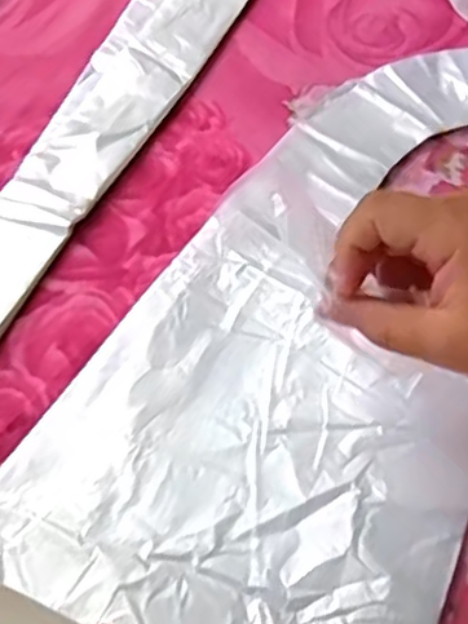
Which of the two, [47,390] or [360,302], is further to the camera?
[47,390]

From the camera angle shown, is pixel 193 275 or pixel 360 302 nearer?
pixel 360 302

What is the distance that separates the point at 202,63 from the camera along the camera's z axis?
1.715 ft

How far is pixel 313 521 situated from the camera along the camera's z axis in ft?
1.235

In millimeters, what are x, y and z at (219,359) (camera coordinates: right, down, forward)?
(-7, 24, 419)

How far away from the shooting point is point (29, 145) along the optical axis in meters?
0.502

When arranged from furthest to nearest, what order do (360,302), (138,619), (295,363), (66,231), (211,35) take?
(211,35) → (66,231) → (295,363) → (138,619) → (360,302)

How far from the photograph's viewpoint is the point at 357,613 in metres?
0.357

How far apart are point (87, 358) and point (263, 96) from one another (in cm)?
20.6

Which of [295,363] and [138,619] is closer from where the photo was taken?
[138,619]

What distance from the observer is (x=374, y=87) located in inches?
19.59

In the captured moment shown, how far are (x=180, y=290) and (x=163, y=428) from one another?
7.5 cm

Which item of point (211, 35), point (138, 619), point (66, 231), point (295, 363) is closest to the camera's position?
point (138, 619)

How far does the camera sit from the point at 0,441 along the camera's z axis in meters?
0.414

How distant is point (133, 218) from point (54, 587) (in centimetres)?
19.8

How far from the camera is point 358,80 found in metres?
0.498

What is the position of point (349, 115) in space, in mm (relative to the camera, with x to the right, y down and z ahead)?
(73, -123, 486)

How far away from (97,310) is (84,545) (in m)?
0.122

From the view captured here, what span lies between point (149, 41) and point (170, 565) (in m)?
0.334

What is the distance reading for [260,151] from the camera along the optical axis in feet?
1.603

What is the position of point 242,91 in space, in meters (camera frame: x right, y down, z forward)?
(0.005, -0.146, 0.512)

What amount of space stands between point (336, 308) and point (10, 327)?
20.2cm

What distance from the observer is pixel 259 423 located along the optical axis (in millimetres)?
401
